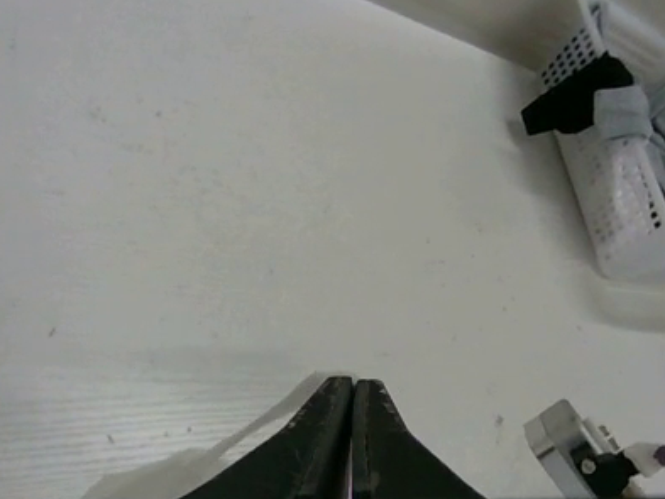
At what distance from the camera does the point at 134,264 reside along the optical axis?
1.315 ft

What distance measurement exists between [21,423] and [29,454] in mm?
16

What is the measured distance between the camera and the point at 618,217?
67.1 centimetres

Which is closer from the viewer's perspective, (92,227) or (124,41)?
(92,227)

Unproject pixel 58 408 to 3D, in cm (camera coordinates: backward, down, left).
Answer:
(-33.8, 8.2, 14.0)

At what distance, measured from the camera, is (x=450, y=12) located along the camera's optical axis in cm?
74.5

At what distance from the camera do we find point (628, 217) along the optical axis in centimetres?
66.3

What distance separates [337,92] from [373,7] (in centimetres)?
14.2

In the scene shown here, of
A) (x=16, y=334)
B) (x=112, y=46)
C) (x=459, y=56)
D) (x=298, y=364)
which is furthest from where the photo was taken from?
(x=459, y=56)

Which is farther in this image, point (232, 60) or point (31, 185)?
point (232, 60)

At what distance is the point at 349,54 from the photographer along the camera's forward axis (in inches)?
24.24

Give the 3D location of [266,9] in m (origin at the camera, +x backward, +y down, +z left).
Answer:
(-0.579, -0.199, 0.054)

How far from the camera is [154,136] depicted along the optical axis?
0.453 m

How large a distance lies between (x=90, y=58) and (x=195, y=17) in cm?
10.4

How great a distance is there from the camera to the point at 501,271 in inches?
23.67

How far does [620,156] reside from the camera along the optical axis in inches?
26.41

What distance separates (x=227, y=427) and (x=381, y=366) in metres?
0.131

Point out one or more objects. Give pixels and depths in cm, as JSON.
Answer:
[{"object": "basket", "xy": [638, 244], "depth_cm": 65.0}]
